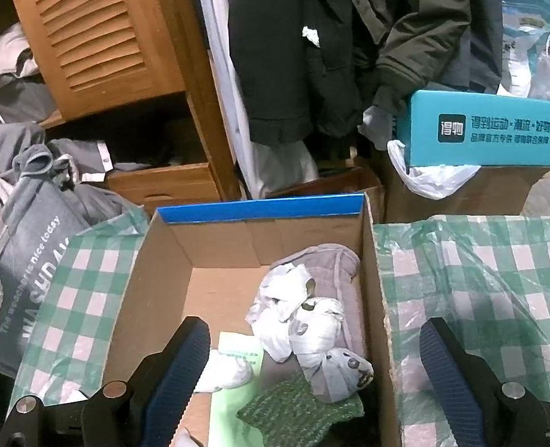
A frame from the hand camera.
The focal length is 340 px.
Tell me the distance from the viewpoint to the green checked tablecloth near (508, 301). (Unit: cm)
31.3 cm.
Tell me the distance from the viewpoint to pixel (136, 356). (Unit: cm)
28.6 cm.
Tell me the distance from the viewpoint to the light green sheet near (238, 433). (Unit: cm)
27.8 cm.
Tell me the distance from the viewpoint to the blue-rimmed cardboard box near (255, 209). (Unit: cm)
34.1 cm.
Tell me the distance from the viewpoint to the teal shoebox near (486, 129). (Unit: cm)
49.5 cm.
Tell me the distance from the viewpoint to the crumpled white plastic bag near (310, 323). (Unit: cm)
24.3 cm.
